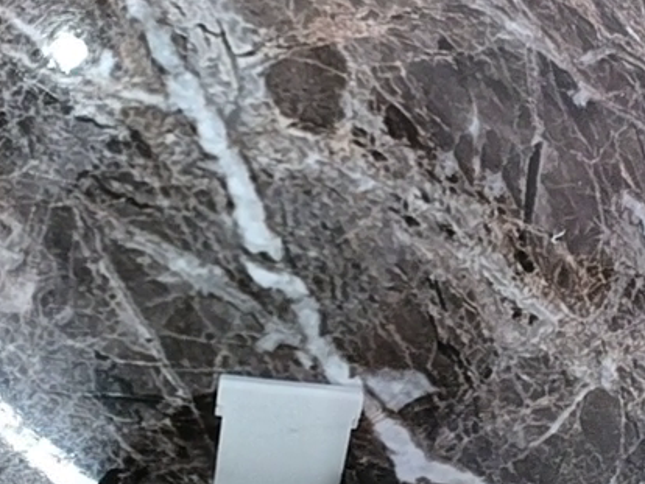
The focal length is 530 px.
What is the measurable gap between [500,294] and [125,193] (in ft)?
0.247

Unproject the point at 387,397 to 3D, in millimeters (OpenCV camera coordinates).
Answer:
(13, 30, 100)

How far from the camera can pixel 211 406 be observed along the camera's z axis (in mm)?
95

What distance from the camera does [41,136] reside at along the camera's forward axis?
0.089 metres

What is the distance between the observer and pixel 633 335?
11.0 cm

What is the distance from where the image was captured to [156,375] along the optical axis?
0.094 metres

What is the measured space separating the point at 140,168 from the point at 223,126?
0.017 meters

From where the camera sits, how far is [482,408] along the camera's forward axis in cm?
10.4

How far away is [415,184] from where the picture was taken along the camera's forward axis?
100mm

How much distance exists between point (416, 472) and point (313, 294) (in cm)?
4.3

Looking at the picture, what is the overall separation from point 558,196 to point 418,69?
0.130 feet

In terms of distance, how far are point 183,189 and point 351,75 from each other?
0.038 metres

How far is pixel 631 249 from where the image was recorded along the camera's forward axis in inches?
4.29

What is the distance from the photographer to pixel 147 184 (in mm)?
93

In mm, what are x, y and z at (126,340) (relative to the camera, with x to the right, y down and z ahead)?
(-36, 18, 93)

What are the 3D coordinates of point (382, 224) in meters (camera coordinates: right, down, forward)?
(0.011, -0.003, 0.100)

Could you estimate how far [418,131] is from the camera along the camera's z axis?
0.100 meters

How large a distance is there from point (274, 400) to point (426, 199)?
1.85 inches
